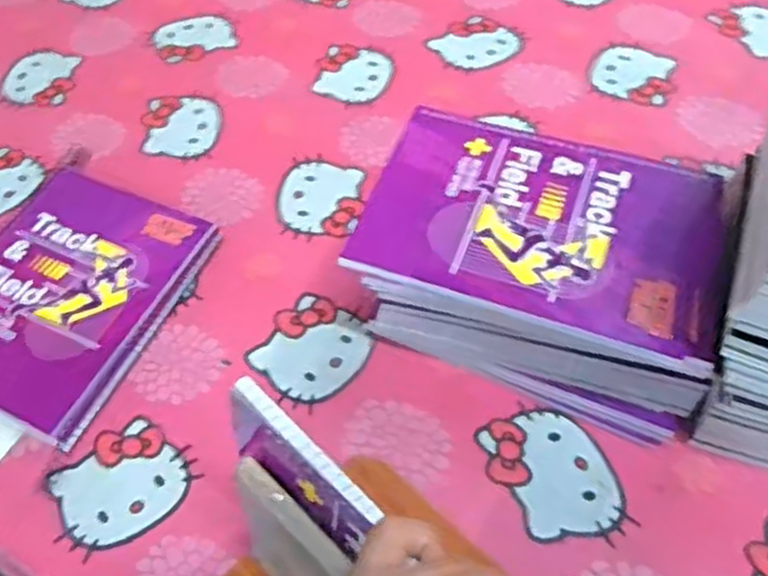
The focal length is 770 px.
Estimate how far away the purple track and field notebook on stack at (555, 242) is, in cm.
47.7
